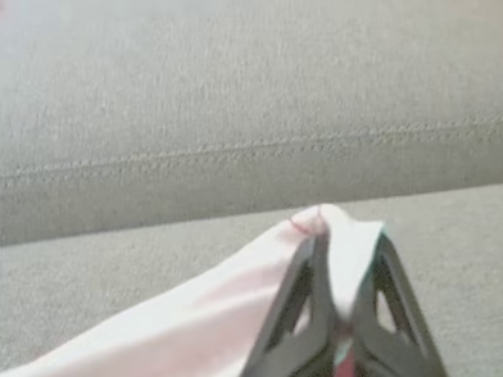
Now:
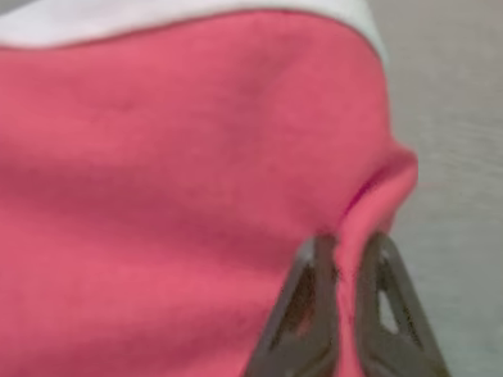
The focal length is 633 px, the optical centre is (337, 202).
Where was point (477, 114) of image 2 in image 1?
out of view
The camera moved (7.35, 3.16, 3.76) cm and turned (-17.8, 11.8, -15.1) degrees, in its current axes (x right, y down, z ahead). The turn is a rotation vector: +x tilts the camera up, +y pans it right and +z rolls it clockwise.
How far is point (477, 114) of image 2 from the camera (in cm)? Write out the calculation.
In image 1: out of view, so can't triangulate
Depth by eye ≈ 27.1 cm
